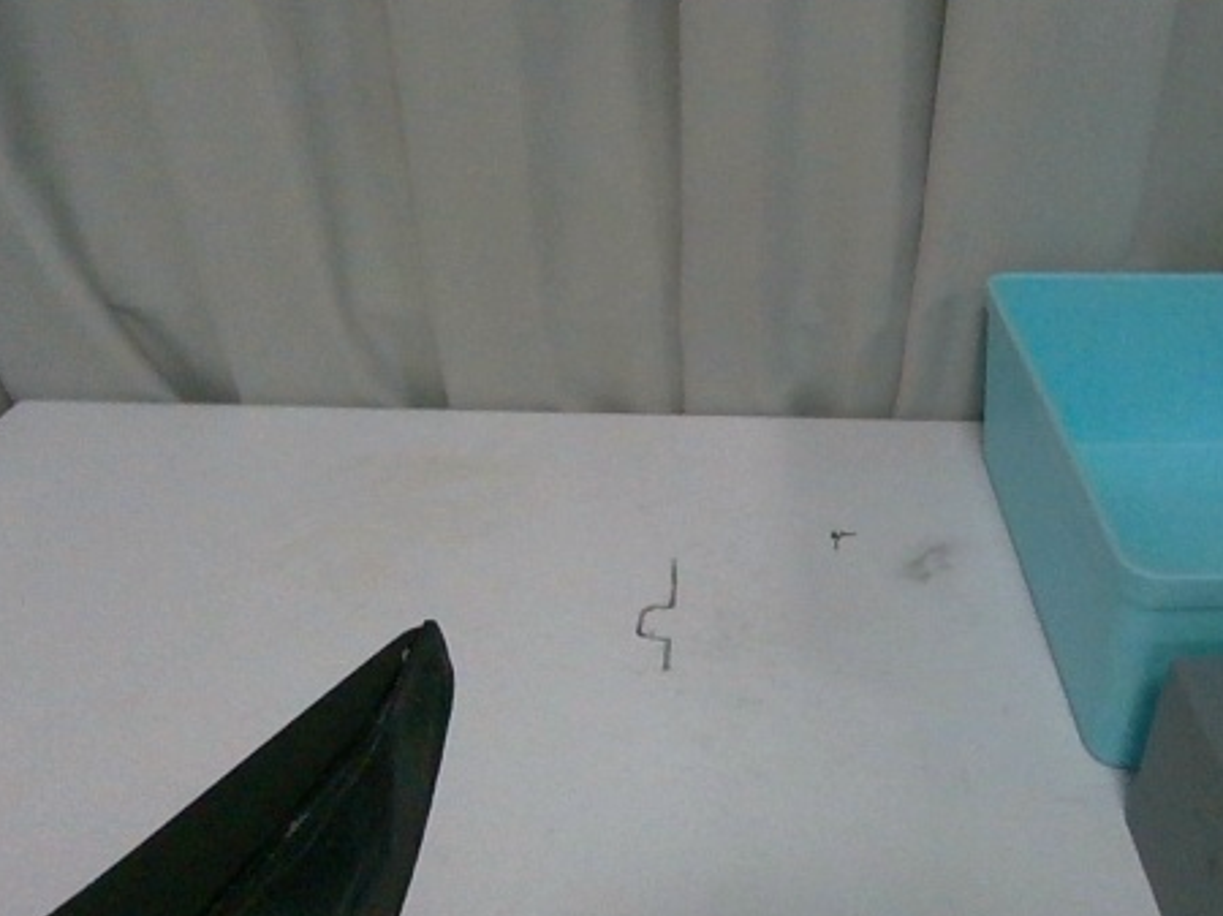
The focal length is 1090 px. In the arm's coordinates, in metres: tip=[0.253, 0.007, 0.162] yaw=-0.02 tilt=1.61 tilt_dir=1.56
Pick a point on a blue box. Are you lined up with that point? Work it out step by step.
Blue box: at (1099, 558)
Where the gripper would land if it went straight down: below the image
Error right in the image: about 0.114 m
Error up in the image: about 0.237 m
Image right, in the arm's axes = (cos(yaw), sin(yaw)) = (cos(-0.02), sin(-0.02)) = (1.000, -0.020)
Image up, in the arm's axes = (-sin(yaw), cos(yaw)) = (0.020, 1.000)
Move = error right * image right + error up * image up = 0.114 * (1.000, -0.020) + 0.237 * (0.020, 1.000) = (0.119, 0.235) m
Target = tip + move = (0.253, 0.007) + (0.119, 0.235) = (0.372, 0.242) m
Distance to move = sqrt(0.119^2 + 0.235^2) = 0.263 m
Lined up (within 0.02 m)? 0.263 >= 0.02, so no
